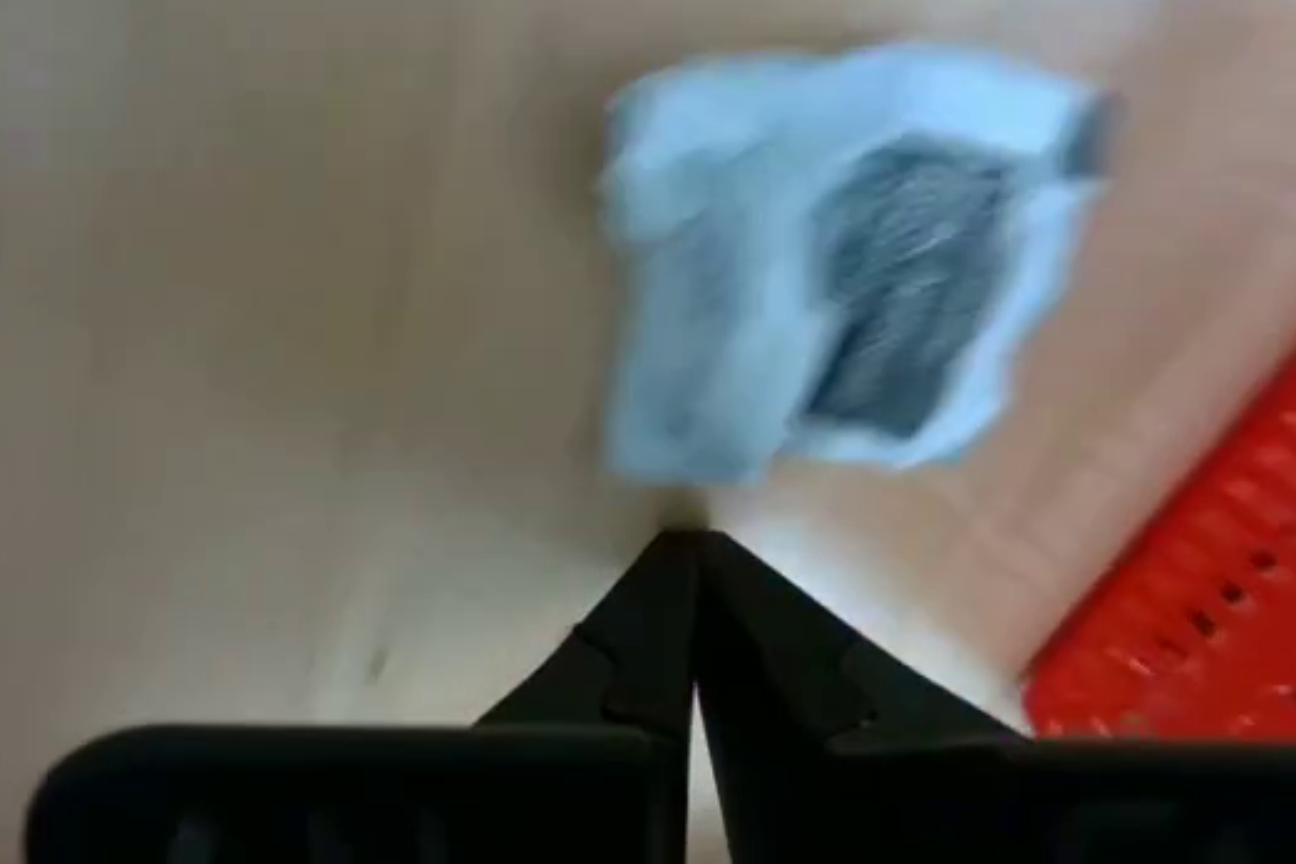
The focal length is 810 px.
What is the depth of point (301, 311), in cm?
7.0
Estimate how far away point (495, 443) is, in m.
0.084
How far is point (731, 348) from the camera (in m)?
0.079
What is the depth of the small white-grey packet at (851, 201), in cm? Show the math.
Real size: about 4.3 cm
Endpoints: (849, 51), (857, 461)
Apparent size = sqrt((857 - 849)^2 + (461 - 51)^2) = 410 px
Distance = focal length * real size / apparent size = 810 * 4.3 / 410 = 8.5 cm
